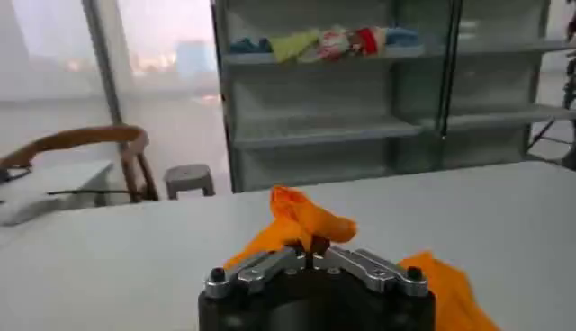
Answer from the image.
Input: In this picture, how far from the camera is the spot at pixel [74, 228], in meters?
Output: 0.56 metres
Input: In this picture, how far from the camera is the spot at pixel [441, 213], in meters?
Output: 0.55 metres
Input: In this picture, how far from the camera is the spot at pixel [147, 201], in meters?
Output: 1.61 metres
Input: In this picture, how far from the camera is the spot at pixel [337, 69], in meters?
Output: 1.64 metres
Input: In this picture, how far from the camera is the spot at pixel [326, 20], in meters?
Output: 1.57 metres
Input: In this picture, how far from the camera is the spot at pixel [454, 312], in meters?
Output: 0.34 metres
Input: Can you tell if the spot at pixel [244, 87] is more than 0.8 metres away from the camera? (yes/no)
Output: yes
